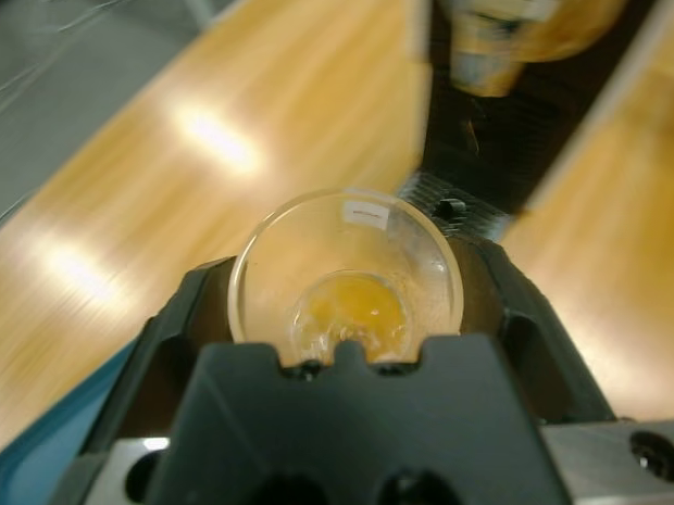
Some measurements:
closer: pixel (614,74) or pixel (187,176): Pixel (614,74)
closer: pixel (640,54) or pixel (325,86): Pixel (640,54)
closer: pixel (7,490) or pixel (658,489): Pixel (658,489)
